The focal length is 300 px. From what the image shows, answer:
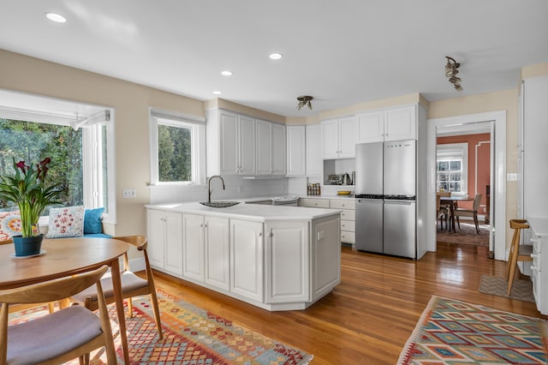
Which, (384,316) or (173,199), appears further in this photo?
(173,199)

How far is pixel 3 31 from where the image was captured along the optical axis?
2.55 m

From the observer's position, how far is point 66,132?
417cm

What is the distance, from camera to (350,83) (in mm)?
4039

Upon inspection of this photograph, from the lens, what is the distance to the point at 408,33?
264 centimetres

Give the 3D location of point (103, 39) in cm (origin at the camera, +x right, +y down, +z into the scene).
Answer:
(-156, -130, 271)

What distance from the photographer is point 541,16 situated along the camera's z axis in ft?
7.77

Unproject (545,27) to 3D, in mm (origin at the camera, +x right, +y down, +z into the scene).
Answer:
(2345, -1333, 2559)

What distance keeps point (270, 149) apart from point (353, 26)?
3.39m

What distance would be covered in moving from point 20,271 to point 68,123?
334 centimetres

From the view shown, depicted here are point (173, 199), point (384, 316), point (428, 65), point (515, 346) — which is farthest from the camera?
point (173, 199)

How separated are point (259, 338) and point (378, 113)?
392 cm

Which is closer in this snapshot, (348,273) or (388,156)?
(348,273)

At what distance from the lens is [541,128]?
3.39 m

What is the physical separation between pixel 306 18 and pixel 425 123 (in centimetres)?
336

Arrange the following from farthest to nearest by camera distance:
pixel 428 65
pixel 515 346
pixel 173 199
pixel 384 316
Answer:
pixel 173 199, pixel 428 65, pixel 384 316, pixel 515 346

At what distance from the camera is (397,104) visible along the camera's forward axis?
4.64m

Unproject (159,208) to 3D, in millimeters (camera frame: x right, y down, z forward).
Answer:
(-1463, 334, 3797)

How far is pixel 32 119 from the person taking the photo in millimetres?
3842

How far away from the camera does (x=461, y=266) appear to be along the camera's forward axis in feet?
13.6

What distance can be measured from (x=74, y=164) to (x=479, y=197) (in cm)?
797

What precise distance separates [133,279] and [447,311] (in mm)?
2738

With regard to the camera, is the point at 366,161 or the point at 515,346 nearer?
the point at 515,346
